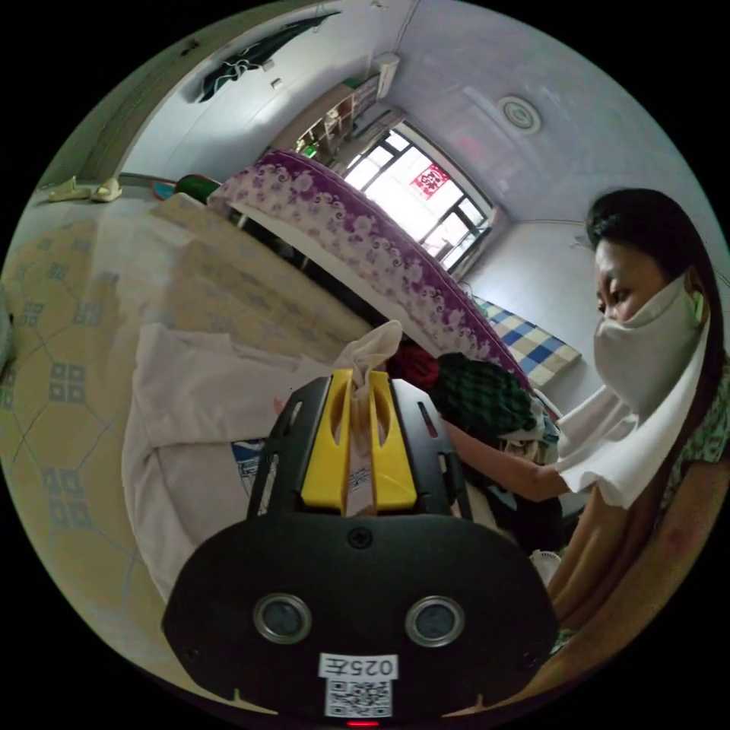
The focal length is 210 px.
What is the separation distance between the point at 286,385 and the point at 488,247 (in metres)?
4.403

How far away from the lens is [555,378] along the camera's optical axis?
4.892 feet

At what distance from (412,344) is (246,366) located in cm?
95.6

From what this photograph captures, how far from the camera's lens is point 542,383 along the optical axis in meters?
1.527

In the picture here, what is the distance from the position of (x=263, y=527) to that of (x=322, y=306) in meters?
1.037

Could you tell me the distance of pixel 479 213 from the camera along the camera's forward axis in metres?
2.965

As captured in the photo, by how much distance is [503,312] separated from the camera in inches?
92.06

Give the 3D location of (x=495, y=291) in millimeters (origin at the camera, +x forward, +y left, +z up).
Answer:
(2714, -1895, 1209)

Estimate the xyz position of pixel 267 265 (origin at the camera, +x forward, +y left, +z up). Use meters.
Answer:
(0.839, 0.458, 0.488)

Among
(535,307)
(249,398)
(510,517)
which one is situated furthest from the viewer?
(535,307)

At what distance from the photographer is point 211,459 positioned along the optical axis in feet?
0.809

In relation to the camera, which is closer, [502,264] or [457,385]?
[457,385]

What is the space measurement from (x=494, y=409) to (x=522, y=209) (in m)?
3.861

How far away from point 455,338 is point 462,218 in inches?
133.51

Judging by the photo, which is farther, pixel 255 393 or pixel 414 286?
pixel 414 286

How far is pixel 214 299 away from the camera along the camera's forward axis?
50.5cm

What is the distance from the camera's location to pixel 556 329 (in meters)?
1.748

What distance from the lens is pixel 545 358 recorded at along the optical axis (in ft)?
5.324

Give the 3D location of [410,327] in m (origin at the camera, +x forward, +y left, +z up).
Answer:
(1.132, -0.230, 0.248)

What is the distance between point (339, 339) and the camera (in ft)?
3.106

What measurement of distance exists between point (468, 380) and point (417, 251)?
2.403ft

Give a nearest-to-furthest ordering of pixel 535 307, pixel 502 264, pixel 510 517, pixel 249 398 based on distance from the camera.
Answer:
1. pixel 249 398
2. pixel 510 517
3. pixel 535 307
4. pixel 502 264

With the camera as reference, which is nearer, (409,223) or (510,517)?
(510,517)
